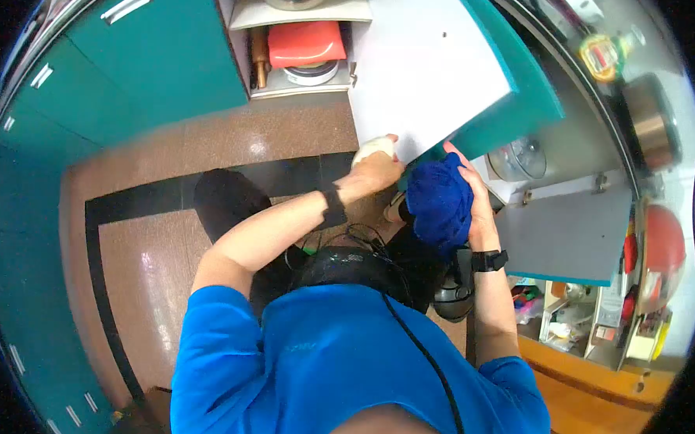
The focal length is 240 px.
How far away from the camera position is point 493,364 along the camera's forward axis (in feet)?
0.726

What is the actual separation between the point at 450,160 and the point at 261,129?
2.760ft

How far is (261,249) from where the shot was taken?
0.286 meters

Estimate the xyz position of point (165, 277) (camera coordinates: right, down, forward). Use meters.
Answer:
(-0.819, 0.278, 0.829)

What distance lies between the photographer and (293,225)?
30.6 cm

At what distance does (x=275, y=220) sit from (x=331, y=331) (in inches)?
5.88

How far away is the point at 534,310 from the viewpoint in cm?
95.7

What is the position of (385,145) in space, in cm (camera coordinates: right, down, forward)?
(6.5, -12.1, 39.5)

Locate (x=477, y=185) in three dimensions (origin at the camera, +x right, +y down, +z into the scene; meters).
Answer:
(0.201, -0.048, 0.331)

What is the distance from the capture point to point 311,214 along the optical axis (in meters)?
0.318

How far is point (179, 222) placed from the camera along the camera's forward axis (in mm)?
839

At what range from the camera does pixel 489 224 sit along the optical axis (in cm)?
34.8

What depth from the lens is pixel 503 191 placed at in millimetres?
1009

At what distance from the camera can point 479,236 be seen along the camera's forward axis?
1.192 ft
